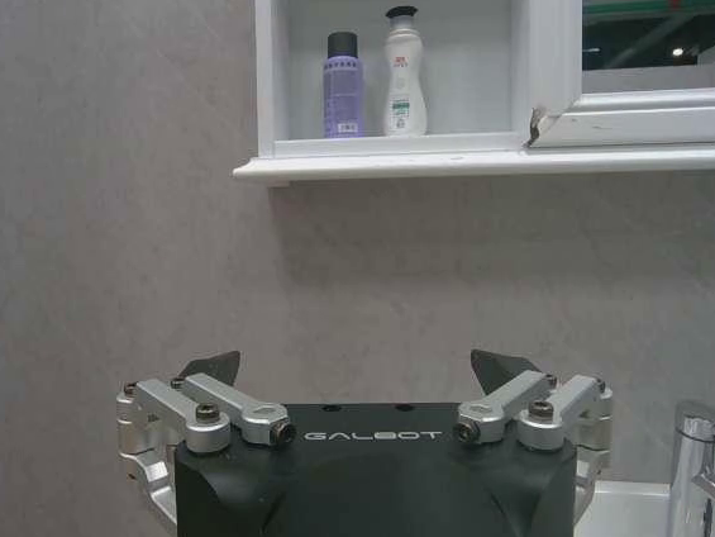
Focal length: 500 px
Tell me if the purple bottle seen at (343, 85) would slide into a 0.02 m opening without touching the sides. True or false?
false
